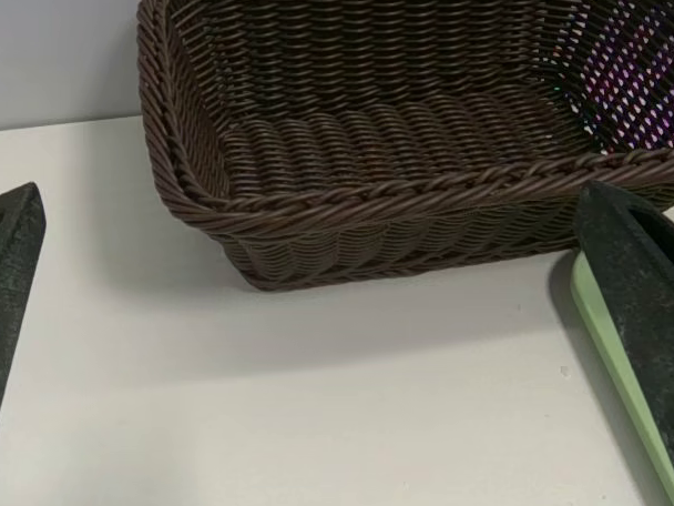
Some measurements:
Question: Which has the larger depth value, the brown basket at pixel (462, 191) or the surface at (589, 276)?
Answer: Comparing how far the brown basket at pixel (462, 191) and the surface at (589, 276) are from the camera, the farther is the surface at (589, 276).

Question: From the camera, how far is the surface at (238, 161)?
Answer: Seen from the camera, the surface at (238, 161) lies at a depth of 43.3 cm.

Question: If I'm looking through this camera, how far away is the surface at (341, 499)?
Answer: The surface at (341, 499) has a depth from the camera of 32.2 cm.

Question: How much distance lies between the surface at (514, 248) and the brown basket at pixel (462, 191), point to point?
Answer: The estimated distance from the brown basket at pixel (462, 191) to the surface at (514, 248) is 10.5 cm.

Question: Checking: how far is the surface at (609, 332) from my camera right now?
Answer: The distance between the lens and the surface at (609, 332) is 37.7 cm.

